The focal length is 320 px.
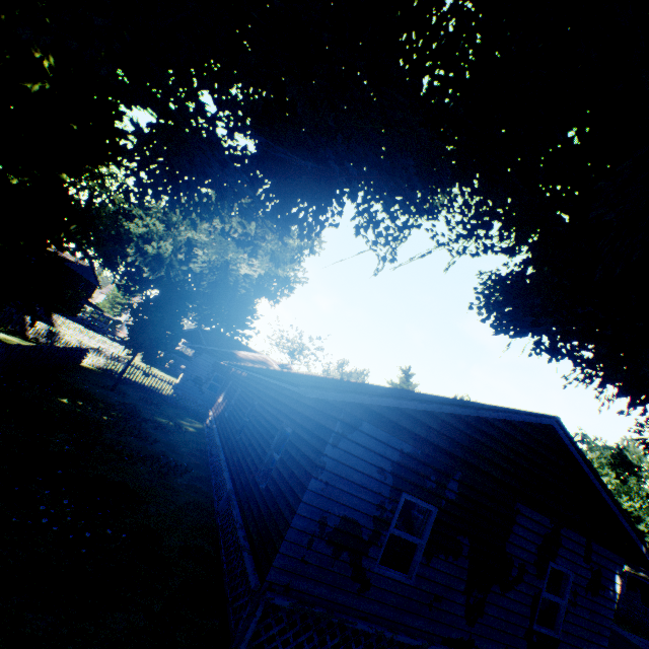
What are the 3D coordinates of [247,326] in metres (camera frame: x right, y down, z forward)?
(-10.26, 0.20, 43.47)

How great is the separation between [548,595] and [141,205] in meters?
46.6

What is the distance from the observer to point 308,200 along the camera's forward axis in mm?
8906

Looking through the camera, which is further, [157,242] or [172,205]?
[157,242]

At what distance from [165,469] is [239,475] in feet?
12.4

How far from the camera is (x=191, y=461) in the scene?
14148mm

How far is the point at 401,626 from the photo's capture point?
21.9 feet

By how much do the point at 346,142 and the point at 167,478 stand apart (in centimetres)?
1220

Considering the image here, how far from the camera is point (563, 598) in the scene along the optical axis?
27.8ft

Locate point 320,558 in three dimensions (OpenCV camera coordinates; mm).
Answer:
(-68, 4446, 6172)

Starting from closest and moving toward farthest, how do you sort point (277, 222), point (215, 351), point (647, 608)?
point (277, 222), point (215, 351), point (647, 608)

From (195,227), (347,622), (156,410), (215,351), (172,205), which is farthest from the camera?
(215,351)

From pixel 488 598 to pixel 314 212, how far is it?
34.7 feet

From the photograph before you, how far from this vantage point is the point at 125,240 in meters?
37.8

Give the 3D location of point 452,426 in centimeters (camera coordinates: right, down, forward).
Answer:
(299, 238, 757)

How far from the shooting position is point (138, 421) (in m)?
15.9

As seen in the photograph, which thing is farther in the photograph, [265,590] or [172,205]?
[265,590]

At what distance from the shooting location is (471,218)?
420 inches

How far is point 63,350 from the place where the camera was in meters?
18.0

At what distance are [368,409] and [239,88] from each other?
8701mm

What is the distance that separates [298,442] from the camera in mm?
7625

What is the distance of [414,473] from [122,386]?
71.4ft

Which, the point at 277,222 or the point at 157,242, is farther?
the point at 157,242
